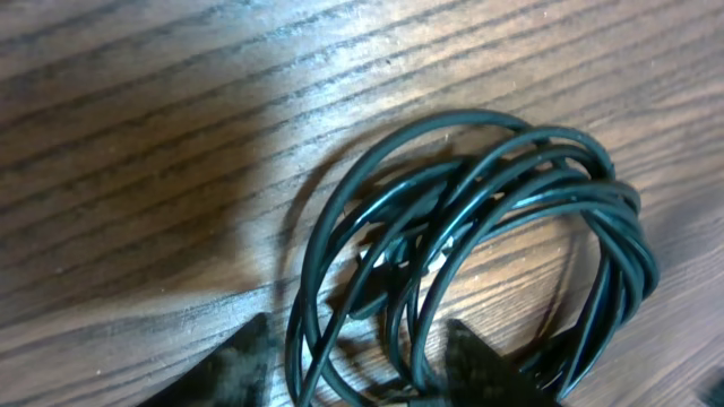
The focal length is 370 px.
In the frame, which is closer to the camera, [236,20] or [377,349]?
[236,20]

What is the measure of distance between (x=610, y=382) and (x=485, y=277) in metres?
0.13

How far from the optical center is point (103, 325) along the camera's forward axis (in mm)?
95

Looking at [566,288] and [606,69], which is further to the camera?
[566,288]

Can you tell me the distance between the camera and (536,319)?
0.16 m

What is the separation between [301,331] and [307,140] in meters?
0.06

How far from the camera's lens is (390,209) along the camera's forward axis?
0.11 meters

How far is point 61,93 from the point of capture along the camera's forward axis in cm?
7.8

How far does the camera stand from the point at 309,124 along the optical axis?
99mm

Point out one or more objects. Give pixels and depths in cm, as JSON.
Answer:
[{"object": "coil", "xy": [617, 215], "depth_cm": 12.7}]

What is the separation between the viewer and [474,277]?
0.14 m

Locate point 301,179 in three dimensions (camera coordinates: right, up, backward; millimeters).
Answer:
(-17, 7, -103)

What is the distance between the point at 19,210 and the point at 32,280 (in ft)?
0.06

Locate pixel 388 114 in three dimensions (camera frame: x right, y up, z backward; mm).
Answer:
(7, 26, -106)

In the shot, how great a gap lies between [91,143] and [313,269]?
0.198 feet

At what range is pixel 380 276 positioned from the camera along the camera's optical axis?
11.6 centimetres

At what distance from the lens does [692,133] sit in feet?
0.53

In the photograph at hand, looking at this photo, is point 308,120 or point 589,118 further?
point 589,118
